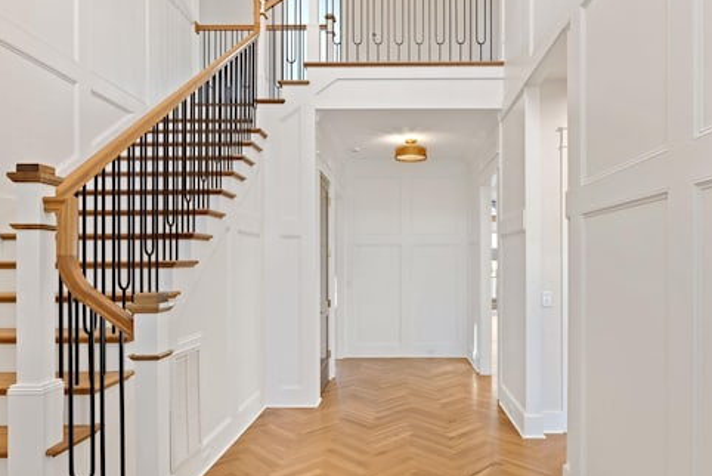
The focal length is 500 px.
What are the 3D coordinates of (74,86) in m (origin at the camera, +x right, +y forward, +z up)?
(-2.10, 3.99, 1.14)

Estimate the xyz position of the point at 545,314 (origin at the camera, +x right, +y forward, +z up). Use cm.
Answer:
(150, 377, -60)

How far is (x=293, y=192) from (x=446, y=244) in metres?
2.93

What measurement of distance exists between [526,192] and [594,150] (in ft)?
4.37

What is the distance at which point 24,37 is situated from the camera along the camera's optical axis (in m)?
3.44

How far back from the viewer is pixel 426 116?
4895 millimetres

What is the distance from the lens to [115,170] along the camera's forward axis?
253cm

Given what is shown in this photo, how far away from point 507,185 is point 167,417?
3.43m

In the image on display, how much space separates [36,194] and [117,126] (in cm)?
283

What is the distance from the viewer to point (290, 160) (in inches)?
187

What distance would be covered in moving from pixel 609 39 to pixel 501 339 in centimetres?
301

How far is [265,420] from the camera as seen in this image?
4.31 meters

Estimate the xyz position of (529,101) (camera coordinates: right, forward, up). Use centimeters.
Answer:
(131, 365, 103)

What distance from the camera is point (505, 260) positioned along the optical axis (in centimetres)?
438

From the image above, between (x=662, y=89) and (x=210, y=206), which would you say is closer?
(x=662, y=89)

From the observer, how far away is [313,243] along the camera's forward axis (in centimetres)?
470

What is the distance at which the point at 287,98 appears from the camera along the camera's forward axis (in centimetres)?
479

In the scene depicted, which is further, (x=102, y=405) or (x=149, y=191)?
(x=149, y=191)

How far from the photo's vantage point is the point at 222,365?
372 centimetres

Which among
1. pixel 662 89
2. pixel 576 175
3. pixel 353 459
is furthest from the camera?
pixel 353 459

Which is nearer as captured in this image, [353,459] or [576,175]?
[576,175]

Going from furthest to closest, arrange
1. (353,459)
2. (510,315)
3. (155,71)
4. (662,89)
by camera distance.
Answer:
(155,71), (510,315), (353,459), (662,89)

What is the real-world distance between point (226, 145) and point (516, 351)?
288 centimetres
